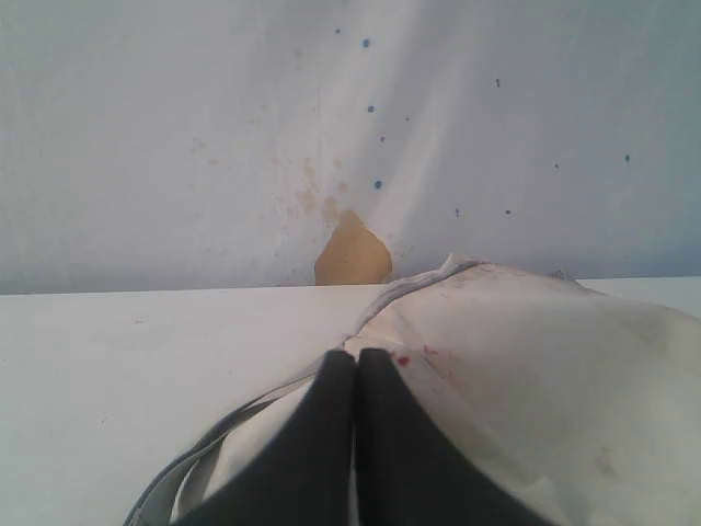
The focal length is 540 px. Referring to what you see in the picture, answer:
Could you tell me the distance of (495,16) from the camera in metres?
0.681

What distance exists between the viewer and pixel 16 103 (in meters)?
0.704

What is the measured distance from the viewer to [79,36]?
68.0cm

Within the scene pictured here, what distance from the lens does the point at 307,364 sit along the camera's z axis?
558mm

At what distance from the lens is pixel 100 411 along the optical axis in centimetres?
49.4

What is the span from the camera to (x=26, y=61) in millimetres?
687

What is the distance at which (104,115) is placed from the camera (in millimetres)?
715

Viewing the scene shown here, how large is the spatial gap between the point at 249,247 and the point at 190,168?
138mm

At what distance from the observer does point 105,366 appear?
56.9 centimetres

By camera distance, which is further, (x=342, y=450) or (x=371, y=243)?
(x=371, y=243)

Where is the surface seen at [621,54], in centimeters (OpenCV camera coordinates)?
(35.0, -23.6, 69.9)

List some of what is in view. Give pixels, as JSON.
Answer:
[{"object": "cream duffel bag", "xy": [526, 374]}]

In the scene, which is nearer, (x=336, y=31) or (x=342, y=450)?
(x=342, y=450)

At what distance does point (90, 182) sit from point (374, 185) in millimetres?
390

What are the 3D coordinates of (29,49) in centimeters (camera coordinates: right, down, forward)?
(-40.0, -23.6, 68.2)

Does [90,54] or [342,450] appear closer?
[342,450]

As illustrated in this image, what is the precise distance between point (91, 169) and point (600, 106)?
68.9 cm

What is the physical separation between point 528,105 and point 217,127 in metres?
0.416
